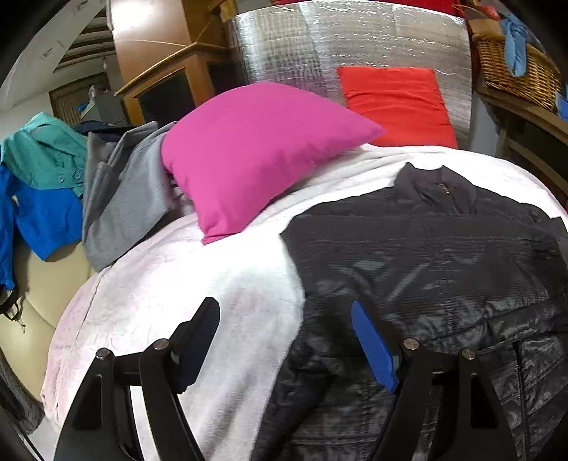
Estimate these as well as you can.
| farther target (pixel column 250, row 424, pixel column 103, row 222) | pixel column 103, row 222 |
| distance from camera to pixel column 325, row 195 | 37.5 centimetres |
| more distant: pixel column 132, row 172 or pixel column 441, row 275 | pixel column 132, row 172 |
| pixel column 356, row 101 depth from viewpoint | 61.3 centimetres |
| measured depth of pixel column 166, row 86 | 56.3 centimetres |
